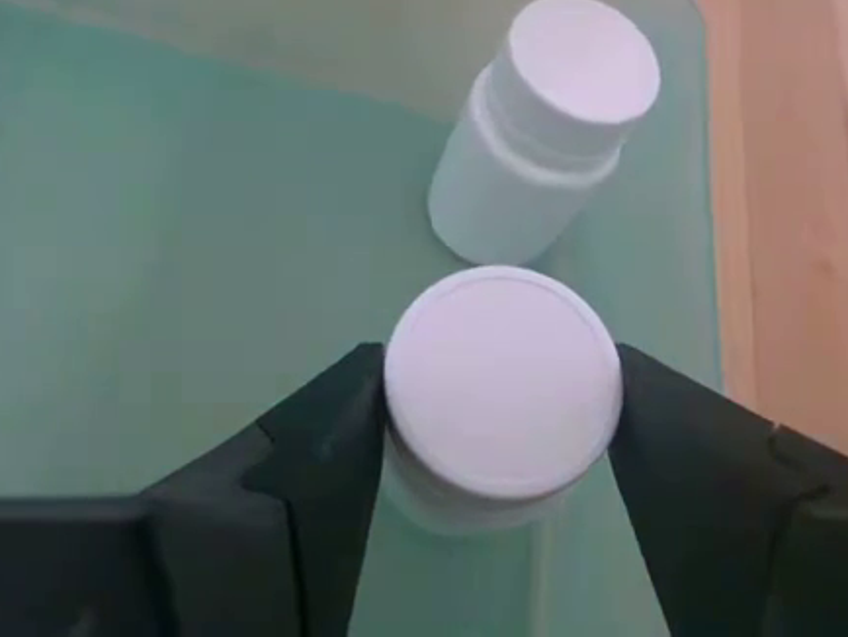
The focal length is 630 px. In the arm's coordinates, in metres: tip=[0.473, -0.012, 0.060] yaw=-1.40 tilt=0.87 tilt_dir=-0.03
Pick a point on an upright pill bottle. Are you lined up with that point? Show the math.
Upright pill bottle: pixel (503, 393)
Spot straight below the gripper: (493, 398)
Error right in the picture ≈ -0.003 m
Error up in the picture ≈ -0.004 m
Picture right, in the arm's axes = (cos(yaw), sin(yaw)) = (cos(-1.40), sin(-1.40)) = (0.170, -0.985)
Picture up, in the arm's axes = (-sin(yaw), cos(yaw)) = (0.985, 0.170)
Move = error right * picture right + error up * picture up = -0.003 * (0.170, -0.985) + (-0.004) * (0.985, 0.170) = (-0.004, 0.002) m
Goal = tip + move = (0.473, -0.012) + (-0.004, 0.002) = (0.469, -0.010) m
Length of the move = sqrt((-0.004)^2 + 0.002^2) = 0.004 m
Lined up (within 0.02 m)? 0.004 < 0.02, so yes
